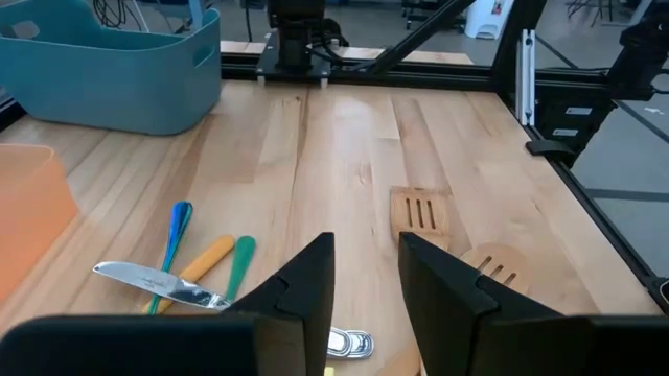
Q1. What left-right and up-down translation of the end effector aligns it with the blade, leaving depth alone? Round it.
A1. 0.16 m to the left, then 0.10 m down

Q2. which way to nudge the arm for the slotted wooden spatula at x=419, y=215, left or right
A2. Right

Q3. Going 0.6 m along the direction the fingers point: short of the slotted wooden spatula at x=419, y=215 still? (yes/no)
A3. No

Q4. For this image, determine the depth of the blade. Round it.
A4. 0.27 m

